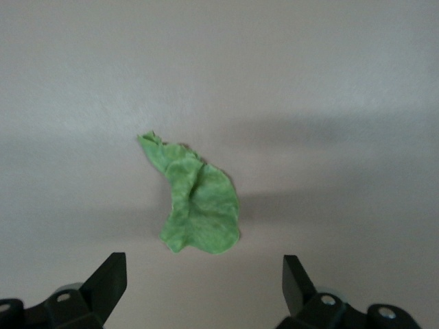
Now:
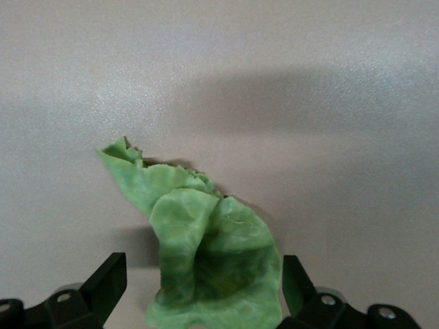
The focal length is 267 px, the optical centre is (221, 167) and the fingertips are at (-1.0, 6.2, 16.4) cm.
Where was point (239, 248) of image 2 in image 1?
[214, 192]
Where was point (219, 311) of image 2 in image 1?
[202, 224]
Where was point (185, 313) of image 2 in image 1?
[183, 225]
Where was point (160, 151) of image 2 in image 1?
[172, 138]
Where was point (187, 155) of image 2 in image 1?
[187, 141]
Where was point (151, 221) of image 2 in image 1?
[166, 175]
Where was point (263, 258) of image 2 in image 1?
[227, 199]
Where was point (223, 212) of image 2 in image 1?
[205, 171]
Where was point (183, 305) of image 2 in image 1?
[182, 219]
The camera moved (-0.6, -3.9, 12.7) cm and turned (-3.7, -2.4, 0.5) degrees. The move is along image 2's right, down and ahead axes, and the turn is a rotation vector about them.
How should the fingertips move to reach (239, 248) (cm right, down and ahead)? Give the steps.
Match in image 1: (214, 192)
Lens distortion: small
With the camera's turn undone = (214, 192) rotated by (3.7, 2.4, -0.5) degrees = (225, 175)
Parallax in y = 175 − 248 = -73 px
Pixels from centre = 175 − 167 = 8 px
Depth = (focal length × move down − pixels from centre × move ahead) ÷ parallax = (267 × (-3.9) − 8 × 12.7) ÷ (-73) = (-1041.3 − 101.6) ÷ (-73) = -1142.9 ÷ (-73) = 15.7 cm
Right of the camera = (x − centre x) × depth ÷ focal length = (239 − 221) × 15.7 ÷ 267 = 1.1 cm
Down from the camera = (y − centre y) × depth ÷ focal length = (248 − 167) × 15.7 ÷ 267 = 4.8 cm
From the fingertips = (right, down, depth) − fingertips = (1.1, 4.8, 15.7) − (-1.0, 6.2, 16.4) = (2.1, -1.4, -0.7) cm
Between the fingers? maybe
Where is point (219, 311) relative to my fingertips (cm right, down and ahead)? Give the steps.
Match in image 1: (202, 224)
Lens distortion: small
With the camera's turn undone = (202, 224) rotated by (3.7, 2.4, -0.5) degrees = (214, 206)
Parallax in y = 206 − 311 = -105 px
Pixels from centre = 206 − 167 = 39 px
Depth = (focal length × move down − pixels from centre × move ahead) ÷ parallax = (267 × (-3.9) − 39 × 12.7) ÷ (-105) = (-1041.3 − 495.3) ÷ (-105) = -1536.6 ÷ (-105) = 14.6 cm
Right of the camera = (x − centre x) × depth ÷ focal length = (219 − 221) × 14.6 ÷ 267 = -0.1 cm
Down from the camera = (y − centre y) × depth ÷ focal length = (311 − 167) × 14.6 ÷ 267 = 7.9 cm
From the fingertips = (right, down, depth) − fingertips = (-0.1, 7.9, 14.6) − (-1.0, 6.2, 16.4) = (0.9, 1.7, -1.8) cm
Between the fingers? maybe
